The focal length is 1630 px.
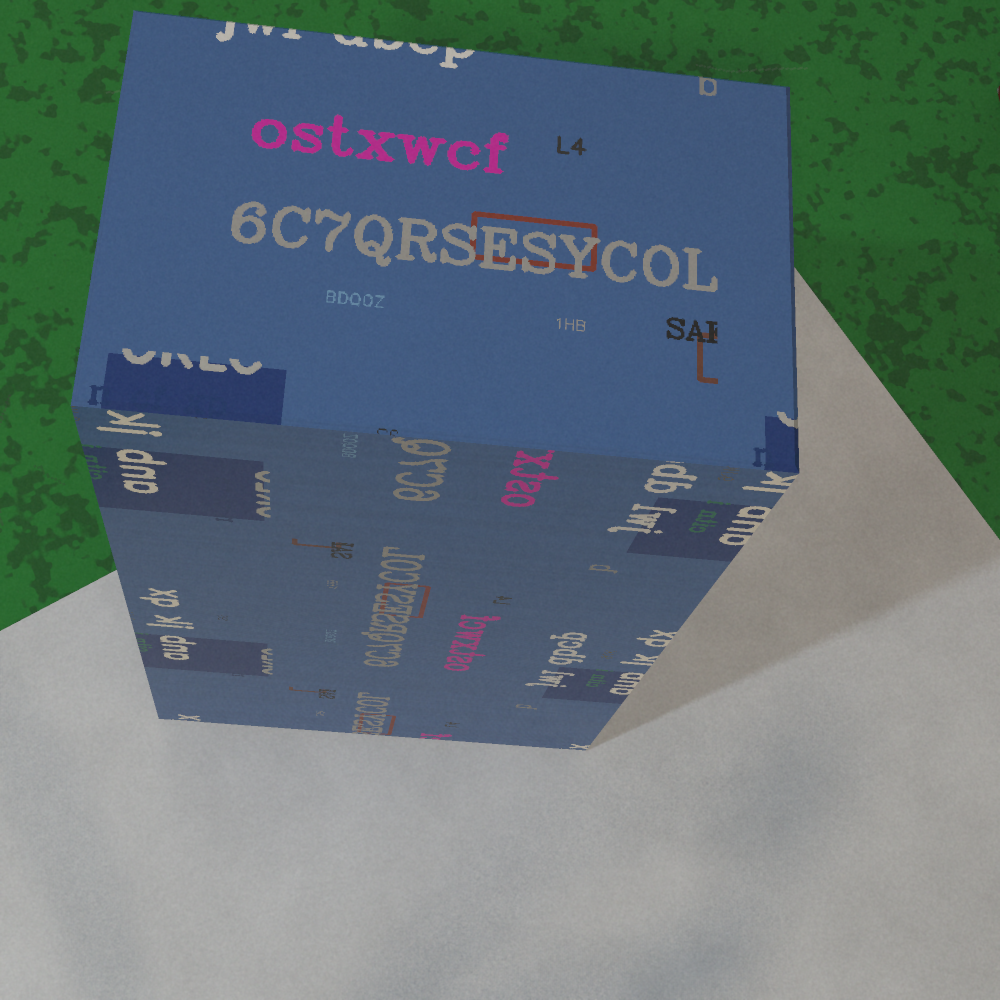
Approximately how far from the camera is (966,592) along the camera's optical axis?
1.273 feet

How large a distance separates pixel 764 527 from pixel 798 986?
105 millimetres

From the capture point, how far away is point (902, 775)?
0.369m

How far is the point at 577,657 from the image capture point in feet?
0.968

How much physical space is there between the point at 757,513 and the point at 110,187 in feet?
0.321

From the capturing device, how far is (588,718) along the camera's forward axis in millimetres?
335

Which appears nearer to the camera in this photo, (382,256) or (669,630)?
(382,256)

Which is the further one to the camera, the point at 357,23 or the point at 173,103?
the point at 357,23

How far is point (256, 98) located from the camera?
0.223 meters

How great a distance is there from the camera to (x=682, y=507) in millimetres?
226

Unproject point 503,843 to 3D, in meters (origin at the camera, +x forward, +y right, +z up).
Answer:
(0.352, 0.001, -0.074)

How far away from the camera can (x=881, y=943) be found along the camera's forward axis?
35.5cm

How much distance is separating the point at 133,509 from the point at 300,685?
0.306 ft

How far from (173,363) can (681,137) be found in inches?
3.07

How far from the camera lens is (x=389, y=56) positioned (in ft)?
0.748

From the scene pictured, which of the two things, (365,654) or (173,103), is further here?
(365,654)

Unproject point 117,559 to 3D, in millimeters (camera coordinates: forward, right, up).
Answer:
(257, -60, -9)
